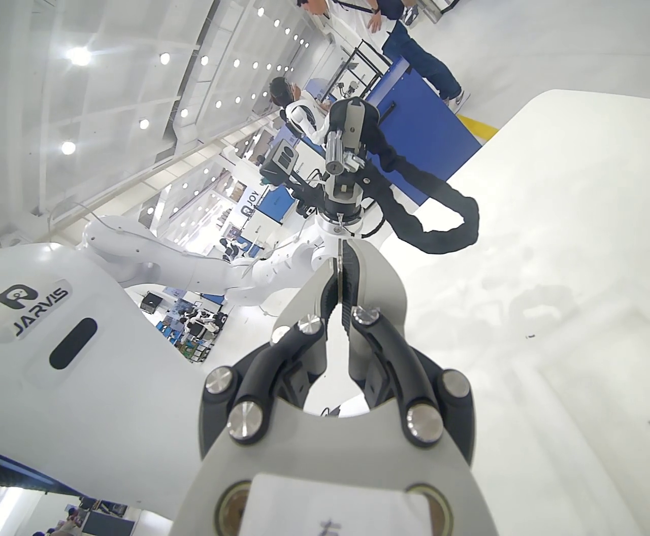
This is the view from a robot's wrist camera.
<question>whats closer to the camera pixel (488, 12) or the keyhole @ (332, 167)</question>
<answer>The keyhole @ (332, 167), by the look of it.</answer>
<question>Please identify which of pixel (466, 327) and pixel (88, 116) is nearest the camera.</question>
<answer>Pixel (466, 327) is closer to the camera.</answer>
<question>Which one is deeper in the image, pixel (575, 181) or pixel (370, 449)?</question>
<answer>That's pixel (575, 181).</answer>
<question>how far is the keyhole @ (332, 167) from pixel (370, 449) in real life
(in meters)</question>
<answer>It's about 0.253 m.</answer>
